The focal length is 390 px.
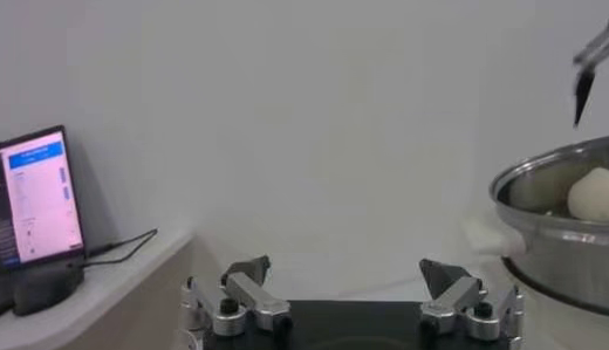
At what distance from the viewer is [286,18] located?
650 mm

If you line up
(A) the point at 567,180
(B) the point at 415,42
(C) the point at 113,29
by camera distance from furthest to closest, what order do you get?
(C) the point at 113,29
(B) the point at 415,42
(A) the point at 567,180

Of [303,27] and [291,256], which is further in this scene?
[291,256]

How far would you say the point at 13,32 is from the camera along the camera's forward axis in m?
0.726

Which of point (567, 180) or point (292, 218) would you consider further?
point (292, 218)

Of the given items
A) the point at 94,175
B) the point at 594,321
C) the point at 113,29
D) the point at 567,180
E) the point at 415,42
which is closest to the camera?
the point at 594,321

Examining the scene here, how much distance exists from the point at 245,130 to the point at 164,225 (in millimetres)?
244

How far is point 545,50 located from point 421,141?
0.804 feet

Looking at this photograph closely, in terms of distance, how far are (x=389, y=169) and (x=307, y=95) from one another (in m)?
0.193

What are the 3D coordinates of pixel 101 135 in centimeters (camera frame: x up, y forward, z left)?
(7.4, 73.8, 37.6)

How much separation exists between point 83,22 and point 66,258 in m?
0.422

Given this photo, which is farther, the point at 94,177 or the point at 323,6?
the point at 94,177

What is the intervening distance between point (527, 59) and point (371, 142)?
289 millimetres

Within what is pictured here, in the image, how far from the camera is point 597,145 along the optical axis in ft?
1.471

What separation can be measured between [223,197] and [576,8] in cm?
67.4

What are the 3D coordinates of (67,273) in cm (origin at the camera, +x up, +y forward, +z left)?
(-13.7, 55.8, 32.9)

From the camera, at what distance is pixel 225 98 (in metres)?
0.691

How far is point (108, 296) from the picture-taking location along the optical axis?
0.498m

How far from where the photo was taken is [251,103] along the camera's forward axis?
68.6 centimetres

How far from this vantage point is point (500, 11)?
596 millimetres

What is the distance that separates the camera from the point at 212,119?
701 mm

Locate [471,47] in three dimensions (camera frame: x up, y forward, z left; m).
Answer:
(0.211, 0.614, -0.276)

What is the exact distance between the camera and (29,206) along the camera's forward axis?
74.0cm
